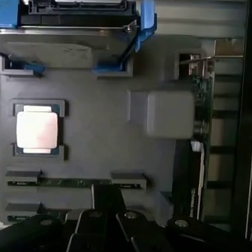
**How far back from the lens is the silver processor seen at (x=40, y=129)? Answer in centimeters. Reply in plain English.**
The camera is separated from the silver processor seen at (x=40, y=129) by 29.5 cm.

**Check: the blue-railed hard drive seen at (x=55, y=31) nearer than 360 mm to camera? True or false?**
True.

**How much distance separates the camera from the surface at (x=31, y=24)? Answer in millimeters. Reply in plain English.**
The depth of the surface at (x=31, y=24) is 157 mm.

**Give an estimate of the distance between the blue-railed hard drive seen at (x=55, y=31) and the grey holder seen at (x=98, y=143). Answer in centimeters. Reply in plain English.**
distance from the blue-railed hard drive seen at (x=55, y=31) to the grey holder seen at (x=98, y=143) is roughly 17.2 cm

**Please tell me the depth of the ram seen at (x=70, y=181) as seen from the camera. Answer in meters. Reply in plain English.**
From where the picture was taken, the ram seen at (x=70, y=181) is about 0.316 m away.

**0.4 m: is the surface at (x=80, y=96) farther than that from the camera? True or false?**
False.

